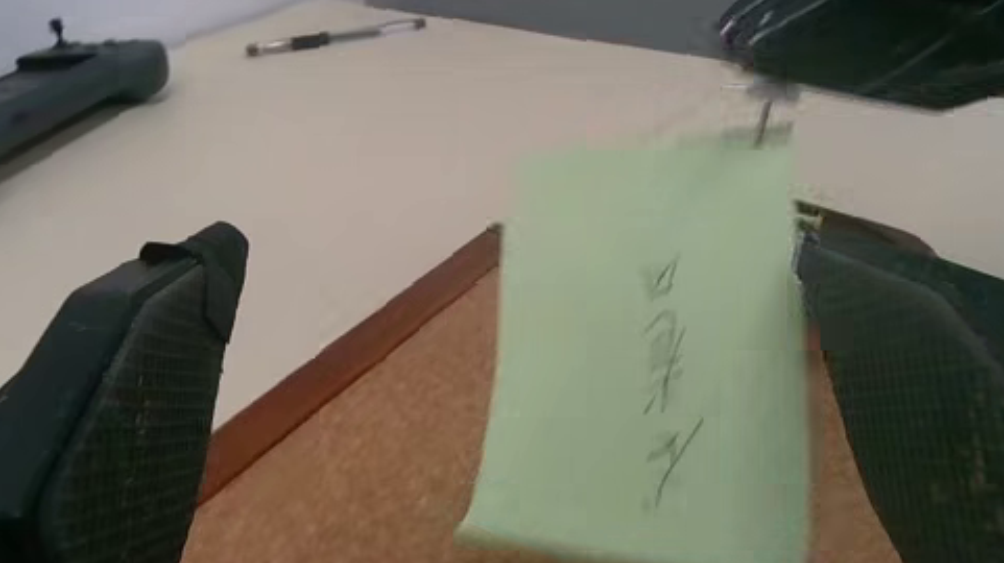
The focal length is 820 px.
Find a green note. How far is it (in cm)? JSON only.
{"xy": [646, 434], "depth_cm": 11.6}
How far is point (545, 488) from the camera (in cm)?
11.9
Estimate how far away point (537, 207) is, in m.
0.145
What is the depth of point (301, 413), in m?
0.248
